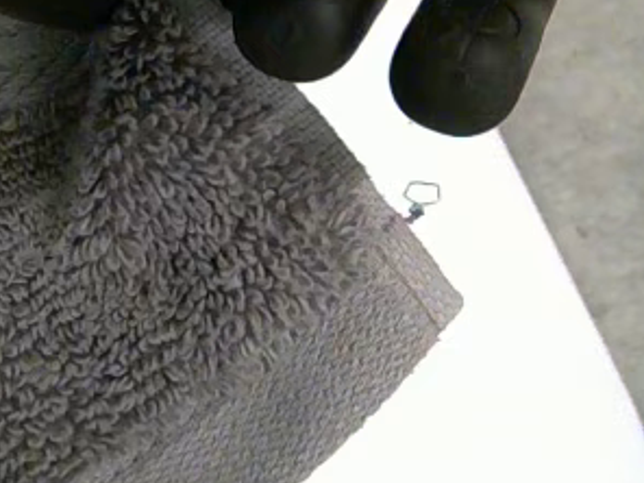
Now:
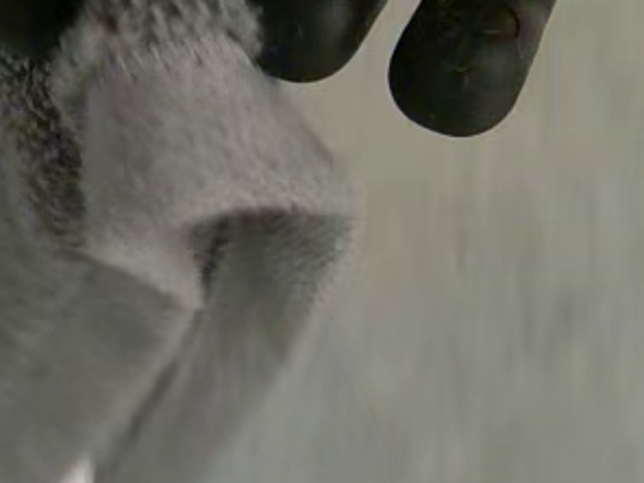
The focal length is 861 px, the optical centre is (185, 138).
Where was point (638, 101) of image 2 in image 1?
out of view
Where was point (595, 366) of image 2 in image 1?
out of view
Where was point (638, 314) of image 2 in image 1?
out of view
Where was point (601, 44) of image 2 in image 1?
out of view
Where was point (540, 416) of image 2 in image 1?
out of view
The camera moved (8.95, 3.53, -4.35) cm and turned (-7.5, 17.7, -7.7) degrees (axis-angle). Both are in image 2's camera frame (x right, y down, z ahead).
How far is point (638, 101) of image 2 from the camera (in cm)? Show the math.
Match in image 1: out of view, so can't triangulate
Depth by eye ≈ 55.2 cm
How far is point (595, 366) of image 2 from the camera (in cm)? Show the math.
Match in image 1: out of view, so can't triangulate
Depth by eye ≈ 62.1 cm
